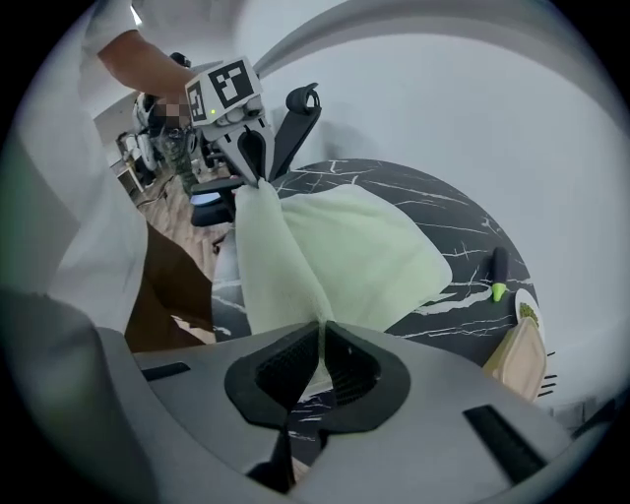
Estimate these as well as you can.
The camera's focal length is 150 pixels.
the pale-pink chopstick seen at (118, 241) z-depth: not visible
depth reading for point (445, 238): 25.7 cm
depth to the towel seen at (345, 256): 21.7 cm
